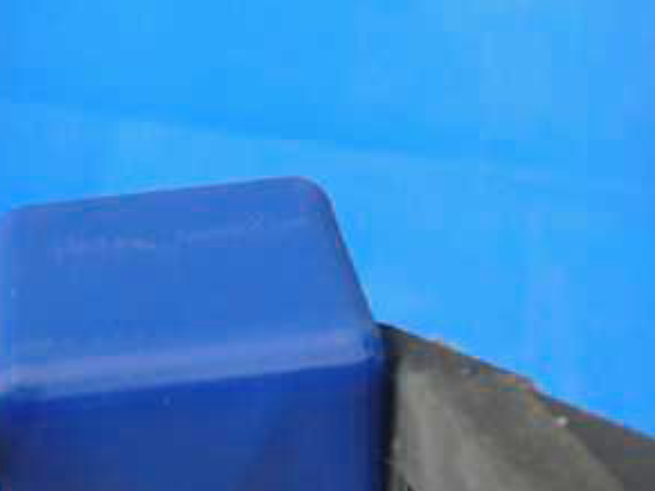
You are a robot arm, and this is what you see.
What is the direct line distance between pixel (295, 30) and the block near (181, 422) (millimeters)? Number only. 456
